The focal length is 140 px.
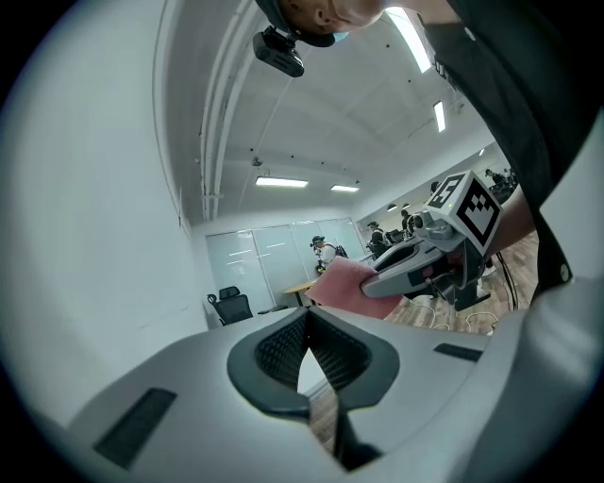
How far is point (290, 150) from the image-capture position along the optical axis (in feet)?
10.47

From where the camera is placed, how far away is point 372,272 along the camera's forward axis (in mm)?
177

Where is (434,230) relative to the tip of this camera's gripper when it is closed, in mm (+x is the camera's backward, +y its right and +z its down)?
(-28, 152, -65)

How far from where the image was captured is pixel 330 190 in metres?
5.05

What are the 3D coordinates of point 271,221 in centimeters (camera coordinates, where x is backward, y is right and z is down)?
(-385.8, -91.9, -53.1)

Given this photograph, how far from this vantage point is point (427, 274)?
131 millimetres

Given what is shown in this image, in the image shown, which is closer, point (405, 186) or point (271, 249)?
point (271, 249)

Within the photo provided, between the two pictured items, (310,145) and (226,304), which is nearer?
(226,304)

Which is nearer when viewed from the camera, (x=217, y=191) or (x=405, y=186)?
(x=217, y=191)

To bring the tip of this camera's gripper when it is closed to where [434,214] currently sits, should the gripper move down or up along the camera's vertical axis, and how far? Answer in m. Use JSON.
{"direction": "up", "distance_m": 0.087}

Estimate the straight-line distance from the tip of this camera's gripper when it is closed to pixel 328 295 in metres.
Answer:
0.08

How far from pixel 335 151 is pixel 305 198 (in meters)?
1.82

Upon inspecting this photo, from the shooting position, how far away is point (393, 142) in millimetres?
3797

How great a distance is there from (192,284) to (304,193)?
165.04 inches

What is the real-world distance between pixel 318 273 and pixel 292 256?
0.96m

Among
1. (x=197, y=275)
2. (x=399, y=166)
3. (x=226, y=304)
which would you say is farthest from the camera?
(x=399, y=166)

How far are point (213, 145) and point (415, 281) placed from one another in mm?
2256

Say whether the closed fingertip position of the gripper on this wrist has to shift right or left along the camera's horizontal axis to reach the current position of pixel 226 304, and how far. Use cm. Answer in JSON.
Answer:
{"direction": "left", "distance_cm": 127.8}

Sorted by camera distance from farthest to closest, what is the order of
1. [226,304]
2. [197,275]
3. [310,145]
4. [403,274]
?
[310,145]
[197,275]
[226,304]
[403,274]

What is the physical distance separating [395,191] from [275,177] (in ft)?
15.46

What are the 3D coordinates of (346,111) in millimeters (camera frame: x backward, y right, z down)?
(-2503, 965, -2935)

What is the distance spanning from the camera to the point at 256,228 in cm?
353.6

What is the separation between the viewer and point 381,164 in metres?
4.88

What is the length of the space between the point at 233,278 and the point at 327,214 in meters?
3.84

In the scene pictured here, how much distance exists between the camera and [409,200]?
519.3 centimetres

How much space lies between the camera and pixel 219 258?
2832 millimetres

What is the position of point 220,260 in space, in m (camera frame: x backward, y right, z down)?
(-2.833, -1.843, 0.453)
